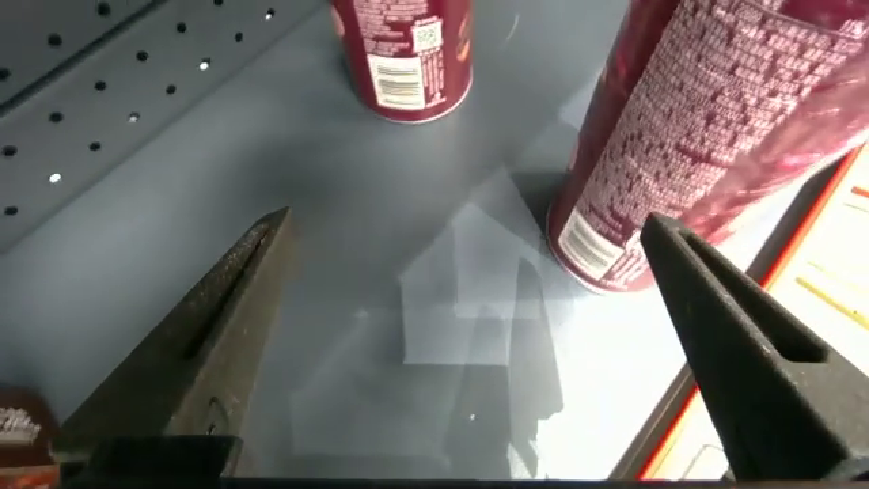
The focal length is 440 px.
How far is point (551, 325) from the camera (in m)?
0.199
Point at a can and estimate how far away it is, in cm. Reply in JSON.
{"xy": [405, 35], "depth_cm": 19.3}
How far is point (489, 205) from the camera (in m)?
0.223
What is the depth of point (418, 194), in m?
0.227
